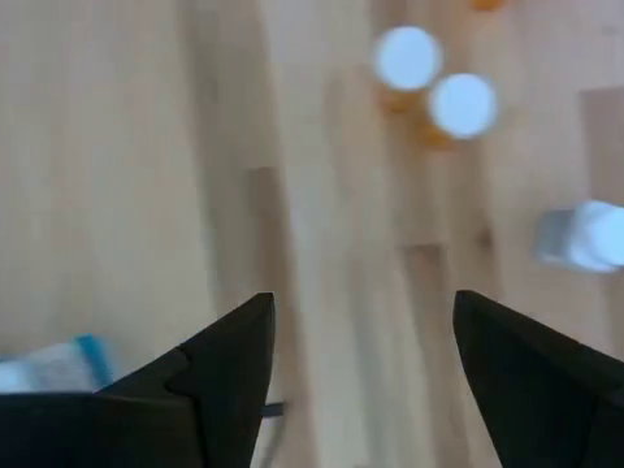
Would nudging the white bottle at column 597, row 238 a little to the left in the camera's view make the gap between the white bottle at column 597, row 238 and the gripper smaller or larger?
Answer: Smaller.
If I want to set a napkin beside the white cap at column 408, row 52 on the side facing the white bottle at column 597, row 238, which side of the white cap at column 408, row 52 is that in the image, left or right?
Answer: Right.
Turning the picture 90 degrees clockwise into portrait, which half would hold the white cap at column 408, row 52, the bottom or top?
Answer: Bottom.
